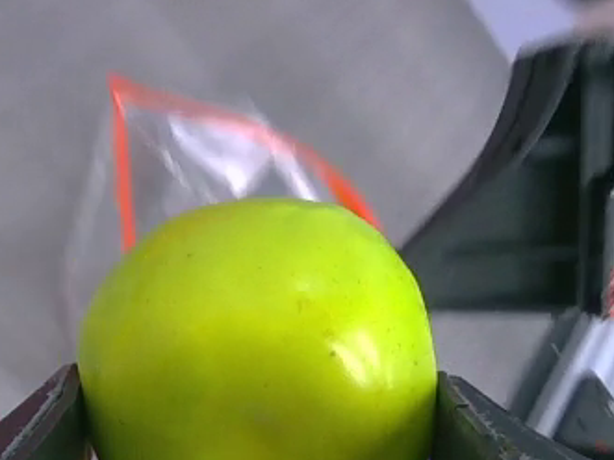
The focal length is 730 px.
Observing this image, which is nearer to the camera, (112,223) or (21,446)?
(21,446)

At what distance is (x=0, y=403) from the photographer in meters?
0.34

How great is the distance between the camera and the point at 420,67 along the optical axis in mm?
582

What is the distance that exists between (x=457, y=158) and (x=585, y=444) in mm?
252

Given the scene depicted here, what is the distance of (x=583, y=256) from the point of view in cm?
26.3

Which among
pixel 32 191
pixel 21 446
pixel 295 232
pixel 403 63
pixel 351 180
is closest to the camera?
pixel 21 446

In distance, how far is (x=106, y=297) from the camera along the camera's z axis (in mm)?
125

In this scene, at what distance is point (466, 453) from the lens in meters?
0.11

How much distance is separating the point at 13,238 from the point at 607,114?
0.28m

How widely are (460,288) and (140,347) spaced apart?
0.18 m

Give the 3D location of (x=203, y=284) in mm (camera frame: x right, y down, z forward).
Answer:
(-17, 9, 116)

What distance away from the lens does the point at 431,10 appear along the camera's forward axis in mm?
608

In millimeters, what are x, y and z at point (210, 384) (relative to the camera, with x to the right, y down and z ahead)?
(-15, 24, 113)

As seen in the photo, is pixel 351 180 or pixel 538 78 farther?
pixel 351 180

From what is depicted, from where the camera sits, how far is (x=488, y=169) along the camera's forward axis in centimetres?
27.6

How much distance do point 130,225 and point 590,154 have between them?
246mm

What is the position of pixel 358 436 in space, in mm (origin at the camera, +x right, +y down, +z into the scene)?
(8, 33, 115)

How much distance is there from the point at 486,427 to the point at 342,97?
1.427 feet

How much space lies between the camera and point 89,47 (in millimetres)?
418

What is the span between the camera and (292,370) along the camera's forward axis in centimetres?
11.3

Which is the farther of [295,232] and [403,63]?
[403,63]

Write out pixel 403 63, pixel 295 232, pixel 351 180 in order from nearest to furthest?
pixel 295 232, pixel 351 180, pixel 403 63

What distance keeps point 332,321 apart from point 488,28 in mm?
587
